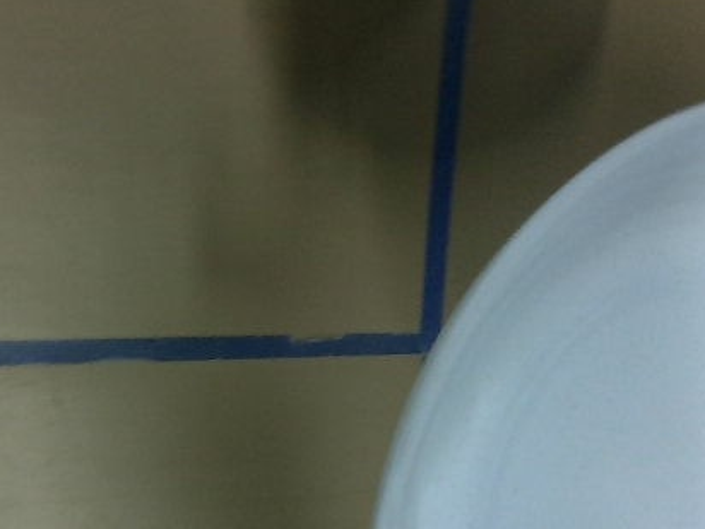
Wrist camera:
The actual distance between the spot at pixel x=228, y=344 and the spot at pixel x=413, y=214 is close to 4 inches.
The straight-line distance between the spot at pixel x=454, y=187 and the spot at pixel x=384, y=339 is 3 inches.
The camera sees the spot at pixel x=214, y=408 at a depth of 13 inches.
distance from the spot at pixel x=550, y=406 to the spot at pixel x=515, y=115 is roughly 7 inches
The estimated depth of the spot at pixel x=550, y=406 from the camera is 7 inches.
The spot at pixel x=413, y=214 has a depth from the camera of 13 inches.
